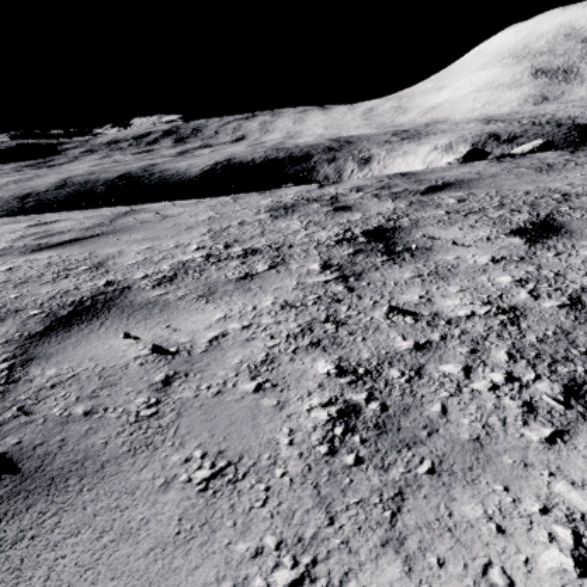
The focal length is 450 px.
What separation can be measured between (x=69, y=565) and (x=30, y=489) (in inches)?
12.7

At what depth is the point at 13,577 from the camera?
844 mm

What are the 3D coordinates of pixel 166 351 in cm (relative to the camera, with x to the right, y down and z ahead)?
(-54, 25, 184)

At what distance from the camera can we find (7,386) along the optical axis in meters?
1.65

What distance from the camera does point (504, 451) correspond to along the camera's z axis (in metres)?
1.14

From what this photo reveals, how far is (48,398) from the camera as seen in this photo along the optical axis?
1.54 m

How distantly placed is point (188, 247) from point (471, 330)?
8.28ft

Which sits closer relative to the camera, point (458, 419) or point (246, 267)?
point (458, 419)

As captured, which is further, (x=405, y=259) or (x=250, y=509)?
(x=405, y=259)

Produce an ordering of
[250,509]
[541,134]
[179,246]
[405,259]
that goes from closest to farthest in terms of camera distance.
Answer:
1. [250,509]
2. [405,259]
3. [179,246]
4. [541,134]

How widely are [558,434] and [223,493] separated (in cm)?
87

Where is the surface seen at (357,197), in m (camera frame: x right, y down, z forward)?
(0.71, -1.09, 5.44)

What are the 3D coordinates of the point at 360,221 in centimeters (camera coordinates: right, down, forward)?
(57, -61, 409)

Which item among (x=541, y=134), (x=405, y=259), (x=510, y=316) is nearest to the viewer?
(x=510, y=316)

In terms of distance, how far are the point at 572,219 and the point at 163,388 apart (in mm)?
3155

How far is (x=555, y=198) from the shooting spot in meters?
4.20

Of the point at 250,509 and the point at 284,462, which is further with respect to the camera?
the point at 284,462

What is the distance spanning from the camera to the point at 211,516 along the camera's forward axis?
98 centimetres

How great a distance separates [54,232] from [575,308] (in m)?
5.25

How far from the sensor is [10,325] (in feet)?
7.60

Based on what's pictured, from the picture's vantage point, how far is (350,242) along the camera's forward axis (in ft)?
11.1

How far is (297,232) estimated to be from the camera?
390 cm

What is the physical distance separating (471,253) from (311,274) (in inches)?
38.4
